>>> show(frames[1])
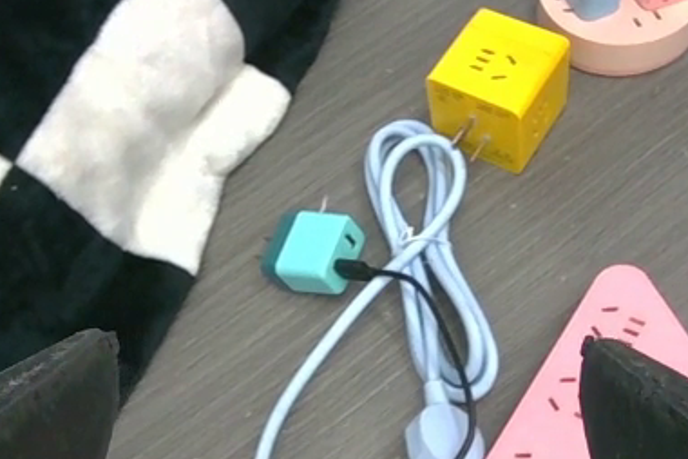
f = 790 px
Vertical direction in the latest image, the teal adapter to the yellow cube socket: up.
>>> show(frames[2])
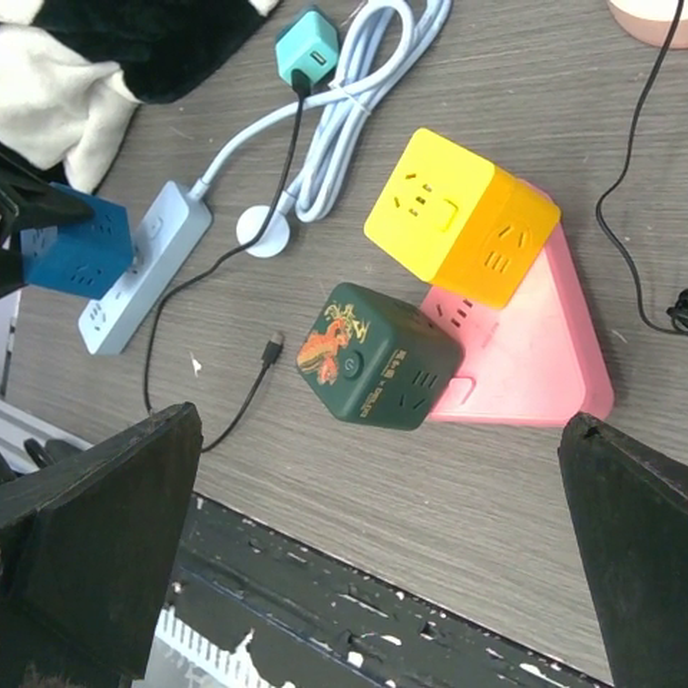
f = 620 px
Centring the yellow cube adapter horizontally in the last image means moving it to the left.
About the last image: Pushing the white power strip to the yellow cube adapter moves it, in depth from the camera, closer
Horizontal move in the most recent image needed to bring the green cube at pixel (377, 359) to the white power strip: left.
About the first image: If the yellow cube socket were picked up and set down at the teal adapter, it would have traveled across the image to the left.
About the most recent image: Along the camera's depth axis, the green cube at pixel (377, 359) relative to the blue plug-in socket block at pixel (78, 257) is closer.
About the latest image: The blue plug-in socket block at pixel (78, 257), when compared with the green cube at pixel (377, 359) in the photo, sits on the left.
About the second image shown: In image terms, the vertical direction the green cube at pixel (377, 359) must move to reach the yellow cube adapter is up.
